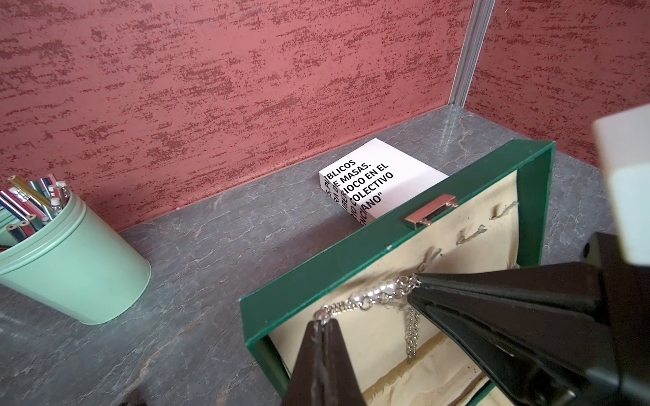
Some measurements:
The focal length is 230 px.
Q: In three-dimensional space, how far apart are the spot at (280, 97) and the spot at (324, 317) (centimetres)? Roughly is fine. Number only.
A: 44
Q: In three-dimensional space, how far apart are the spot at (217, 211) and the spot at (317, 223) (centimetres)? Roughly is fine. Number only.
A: 21
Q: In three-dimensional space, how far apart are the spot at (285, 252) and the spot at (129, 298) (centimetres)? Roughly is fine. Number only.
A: 23
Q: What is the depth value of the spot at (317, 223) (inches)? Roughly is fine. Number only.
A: 16
